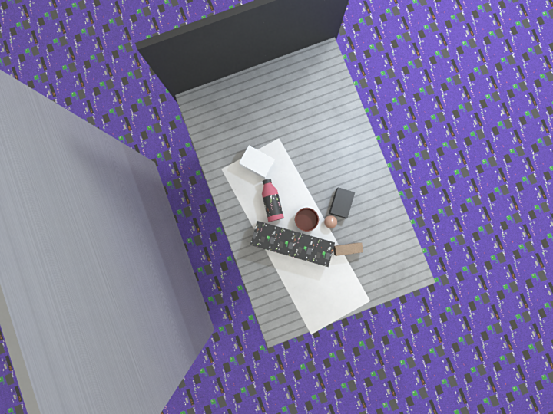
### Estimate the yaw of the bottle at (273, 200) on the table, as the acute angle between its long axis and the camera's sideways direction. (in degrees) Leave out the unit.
77

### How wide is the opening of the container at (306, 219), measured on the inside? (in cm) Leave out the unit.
7.1

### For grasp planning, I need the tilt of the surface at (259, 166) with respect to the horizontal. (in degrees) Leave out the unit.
0

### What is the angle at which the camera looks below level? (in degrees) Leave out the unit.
85

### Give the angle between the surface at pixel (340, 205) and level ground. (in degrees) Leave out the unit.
0

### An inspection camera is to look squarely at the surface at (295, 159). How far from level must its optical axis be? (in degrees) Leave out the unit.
90

